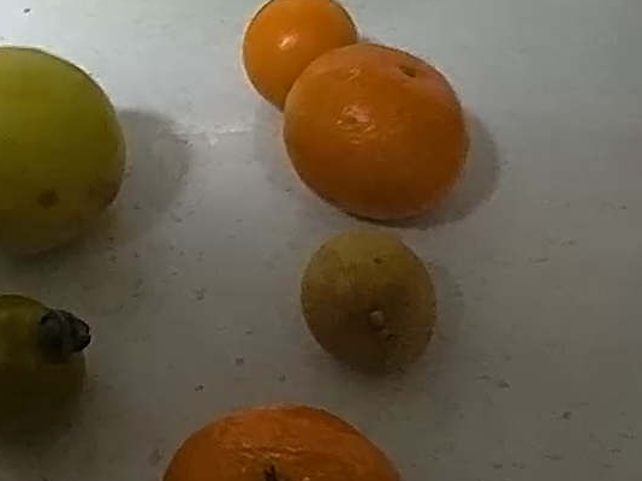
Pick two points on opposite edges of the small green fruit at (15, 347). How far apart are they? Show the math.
Actual span: about 2.6 cm
Opposite edges: (5, 430), (22, 296)
Span in pixels = sqrt((22 - 5)^2 + (430 - 296)^2) = 135 px
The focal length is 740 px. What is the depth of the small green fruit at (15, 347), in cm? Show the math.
Depth = focal length * actual span / span in pixels = 740 * 2.6 / 135 = 14.3 cm
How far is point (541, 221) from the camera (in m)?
0.174
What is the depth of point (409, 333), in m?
0.139
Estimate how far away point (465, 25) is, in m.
0.221
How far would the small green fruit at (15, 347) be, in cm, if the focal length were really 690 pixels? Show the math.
Depth = focal length * actual span / span in pixels = 690 * 2.6 / 135 = 13.3 cm
